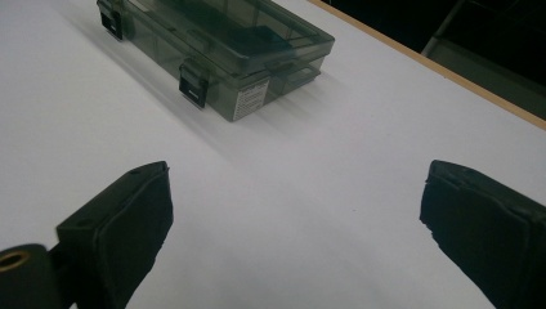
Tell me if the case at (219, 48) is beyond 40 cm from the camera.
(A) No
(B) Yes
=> (A)
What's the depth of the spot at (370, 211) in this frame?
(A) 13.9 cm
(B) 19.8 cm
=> (B)
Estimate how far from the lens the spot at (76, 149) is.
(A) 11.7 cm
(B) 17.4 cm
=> (B)
